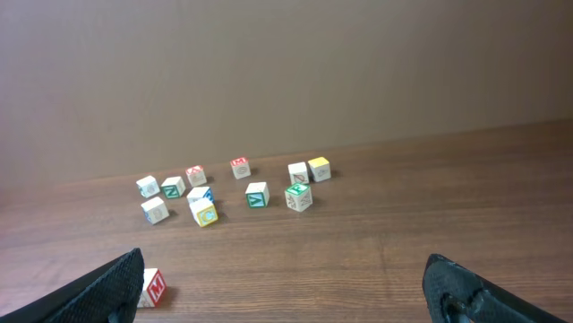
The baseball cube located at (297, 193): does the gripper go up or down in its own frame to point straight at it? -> down
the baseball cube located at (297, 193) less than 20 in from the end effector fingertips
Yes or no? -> yes
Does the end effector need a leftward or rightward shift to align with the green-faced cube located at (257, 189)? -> left
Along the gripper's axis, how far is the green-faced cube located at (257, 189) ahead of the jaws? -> 33.0 cm
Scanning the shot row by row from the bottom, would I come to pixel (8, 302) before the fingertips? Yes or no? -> yes
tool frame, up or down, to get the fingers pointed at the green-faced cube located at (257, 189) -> down
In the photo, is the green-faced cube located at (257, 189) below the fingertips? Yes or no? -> no
